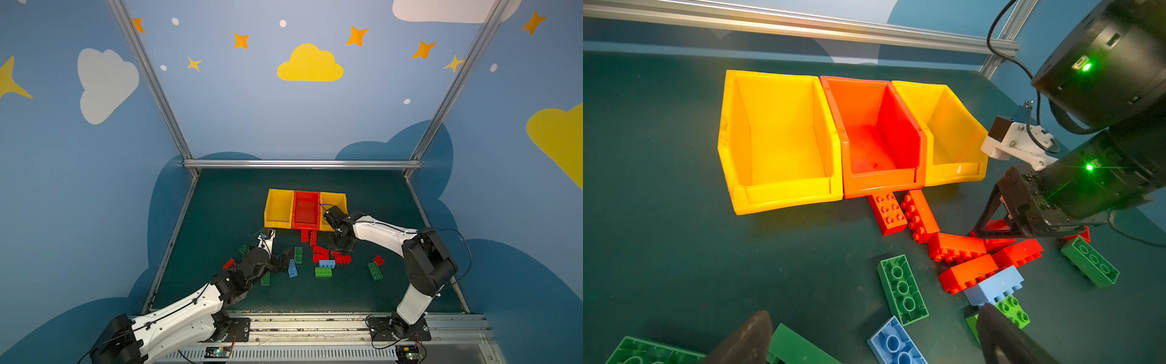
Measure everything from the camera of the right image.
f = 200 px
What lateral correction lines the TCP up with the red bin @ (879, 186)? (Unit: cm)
1.6 cm to the right
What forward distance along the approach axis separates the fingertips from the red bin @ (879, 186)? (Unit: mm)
184 mm
